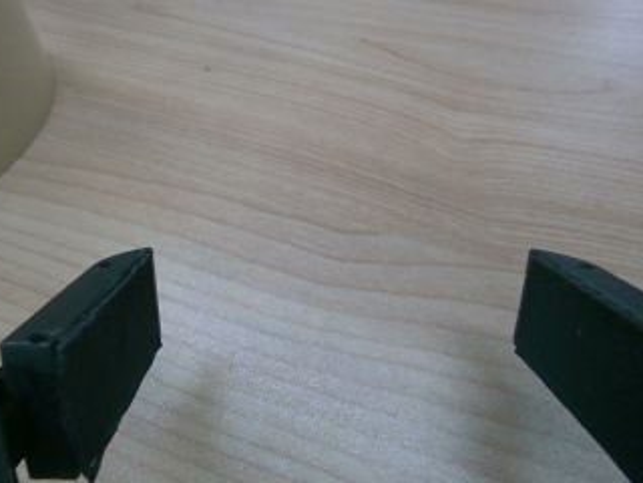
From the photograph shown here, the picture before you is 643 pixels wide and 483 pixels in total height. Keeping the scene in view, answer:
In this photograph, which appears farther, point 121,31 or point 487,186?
point 121,31

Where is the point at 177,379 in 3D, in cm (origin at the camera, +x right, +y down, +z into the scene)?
(-3.7, 3.6, 11.1)

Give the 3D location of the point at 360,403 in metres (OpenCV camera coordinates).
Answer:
(0.010, 0.040, 0.108)

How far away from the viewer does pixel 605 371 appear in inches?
2.82

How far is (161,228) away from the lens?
0.449 ft

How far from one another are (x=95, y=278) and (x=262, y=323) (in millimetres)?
52

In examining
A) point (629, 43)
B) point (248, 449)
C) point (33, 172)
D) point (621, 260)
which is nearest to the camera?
point (248, 449)

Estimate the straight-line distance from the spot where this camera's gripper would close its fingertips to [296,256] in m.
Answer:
0.021

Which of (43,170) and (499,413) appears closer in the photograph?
(499,413)

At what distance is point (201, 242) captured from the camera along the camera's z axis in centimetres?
13.4

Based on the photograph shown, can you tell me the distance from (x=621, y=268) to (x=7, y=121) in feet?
0.666

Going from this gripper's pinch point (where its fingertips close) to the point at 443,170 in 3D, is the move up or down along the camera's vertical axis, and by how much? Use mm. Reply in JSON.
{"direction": "up", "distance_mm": 30}

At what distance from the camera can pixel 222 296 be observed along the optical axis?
12.4 cm

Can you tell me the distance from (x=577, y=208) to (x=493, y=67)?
0.235 feet

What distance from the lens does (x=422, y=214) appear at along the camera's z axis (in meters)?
0.138

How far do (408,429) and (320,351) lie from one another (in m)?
0.028

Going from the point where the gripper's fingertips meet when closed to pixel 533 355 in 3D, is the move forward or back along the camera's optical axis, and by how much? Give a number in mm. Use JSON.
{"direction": "back", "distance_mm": 21}

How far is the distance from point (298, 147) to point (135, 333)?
0.094 meters

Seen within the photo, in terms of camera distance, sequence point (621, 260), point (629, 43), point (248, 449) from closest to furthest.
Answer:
point (248, 449) < point (621, 260) < point (629, 43)

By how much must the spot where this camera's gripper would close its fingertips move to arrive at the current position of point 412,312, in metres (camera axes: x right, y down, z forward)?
(0.022, 0.013, 0.008)

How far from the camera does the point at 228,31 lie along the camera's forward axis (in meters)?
0.196

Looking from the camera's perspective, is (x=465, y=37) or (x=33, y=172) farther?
(x=465, y=37)

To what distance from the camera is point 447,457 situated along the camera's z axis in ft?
0.333

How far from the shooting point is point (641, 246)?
0.131m

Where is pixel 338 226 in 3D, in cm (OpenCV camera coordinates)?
(0.5, -0.5, 13.6)

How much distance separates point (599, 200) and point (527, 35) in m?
0.089

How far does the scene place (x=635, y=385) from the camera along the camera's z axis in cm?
6.6
